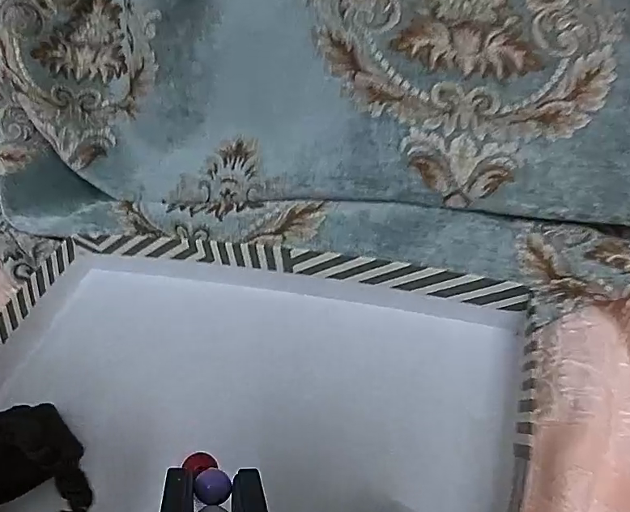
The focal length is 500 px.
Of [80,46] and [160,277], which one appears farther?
[80,46]

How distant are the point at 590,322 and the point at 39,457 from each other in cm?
32.7

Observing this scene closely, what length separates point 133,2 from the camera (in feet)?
1.062

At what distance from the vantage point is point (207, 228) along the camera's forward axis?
369 millimetres

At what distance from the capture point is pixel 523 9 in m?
0.284

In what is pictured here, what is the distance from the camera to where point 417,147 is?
0.333m

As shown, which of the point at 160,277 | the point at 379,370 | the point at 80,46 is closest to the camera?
the point at 379,370

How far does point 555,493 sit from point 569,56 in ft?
0.858

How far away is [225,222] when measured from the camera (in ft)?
1.196

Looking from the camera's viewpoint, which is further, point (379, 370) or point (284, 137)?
point (284, 137)

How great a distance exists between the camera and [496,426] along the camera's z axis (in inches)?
9.25

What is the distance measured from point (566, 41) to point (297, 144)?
208 millimetres

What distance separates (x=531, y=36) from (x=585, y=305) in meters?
0.172

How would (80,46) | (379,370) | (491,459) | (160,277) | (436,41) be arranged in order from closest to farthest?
(491,459) < (379,370) < (436,41) < (160,277) < (80,46)

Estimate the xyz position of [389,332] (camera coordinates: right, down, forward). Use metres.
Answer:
(0.044, 0.043, 0.290)

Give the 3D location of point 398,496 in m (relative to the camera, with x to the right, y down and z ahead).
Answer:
(0.043, 0.108, 0.212)

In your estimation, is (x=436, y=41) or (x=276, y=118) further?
(x=276, y=118)

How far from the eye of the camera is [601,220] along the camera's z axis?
0.313 meters

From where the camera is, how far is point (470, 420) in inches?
9.44

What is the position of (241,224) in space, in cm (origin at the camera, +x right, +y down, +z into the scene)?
(-5.2, -2.3, 36.1)

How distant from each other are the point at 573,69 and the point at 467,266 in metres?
0.158

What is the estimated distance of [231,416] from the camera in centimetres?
25.5

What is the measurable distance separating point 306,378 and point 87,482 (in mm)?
134
